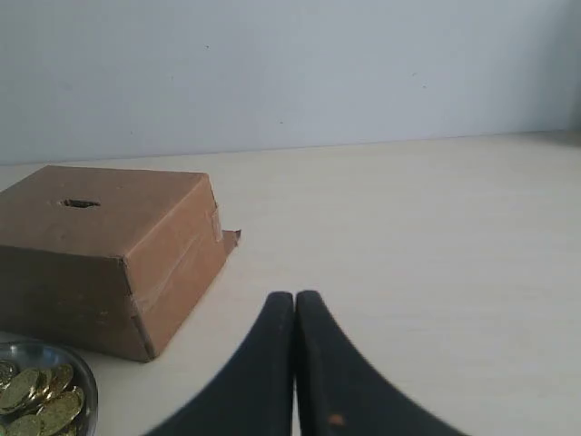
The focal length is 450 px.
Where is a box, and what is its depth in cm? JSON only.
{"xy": [109, 262], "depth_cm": 31.1}
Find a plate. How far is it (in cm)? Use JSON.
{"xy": [80, 371], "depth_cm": 33.8}
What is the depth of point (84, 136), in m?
0.75
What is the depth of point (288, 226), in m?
0.51
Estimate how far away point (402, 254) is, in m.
0.44
